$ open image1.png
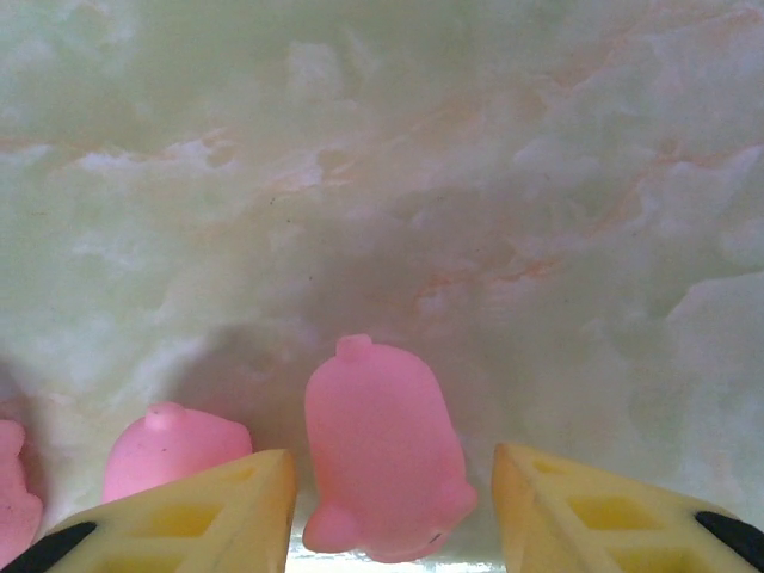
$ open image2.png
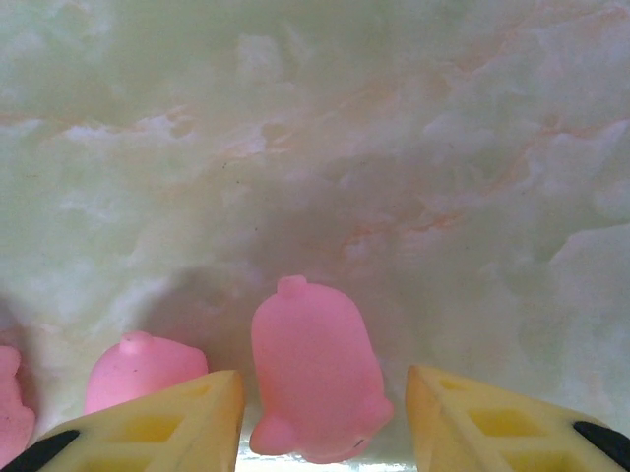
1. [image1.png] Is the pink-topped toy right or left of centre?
Left.
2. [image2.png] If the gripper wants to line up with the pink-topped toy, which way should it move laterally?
Left.
